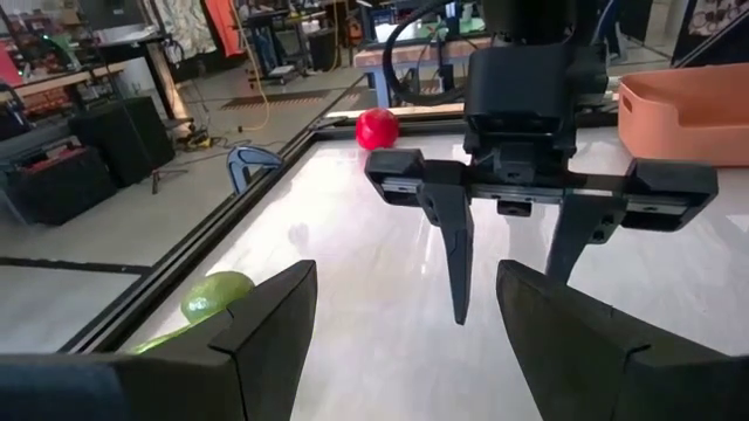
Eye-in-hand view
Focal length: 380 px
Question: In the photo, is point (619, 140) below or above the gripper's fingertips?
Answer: above

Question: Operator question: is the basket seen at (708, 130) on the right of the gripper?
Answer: yes

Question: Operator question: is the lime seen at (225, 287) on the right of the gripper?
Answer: no

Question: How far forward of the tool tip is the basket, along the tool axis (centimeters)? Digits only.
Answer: 29.2

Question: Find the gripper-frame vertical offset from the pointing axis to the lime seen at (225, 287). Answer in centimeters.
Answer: down by 9.7

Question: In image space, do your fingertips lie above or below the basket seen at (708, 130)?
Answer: below

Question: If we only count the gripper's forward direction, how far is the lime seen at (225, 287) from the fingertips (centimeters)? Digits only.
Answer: 15.7

